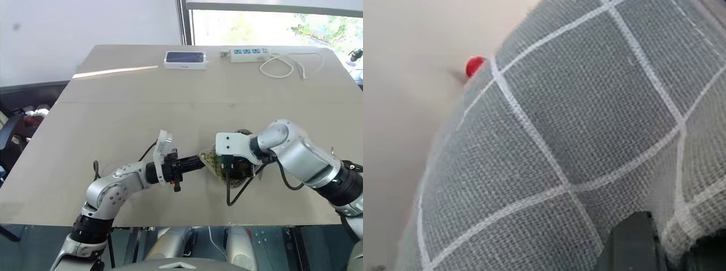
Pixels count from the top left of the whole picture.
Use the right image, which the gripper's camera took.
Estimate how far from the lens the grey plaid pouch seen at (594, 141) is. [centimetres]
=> 11.0
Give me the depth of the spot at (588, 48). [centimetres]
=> 12.4
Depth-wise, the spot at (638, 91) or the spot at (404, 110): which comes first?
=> spot at (638, 91)
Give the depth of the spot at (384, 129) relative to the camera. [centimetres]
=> 21.7
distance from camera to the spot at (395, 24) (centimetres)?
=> 30.5
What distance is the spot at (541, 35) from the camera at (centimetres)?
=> 13.3
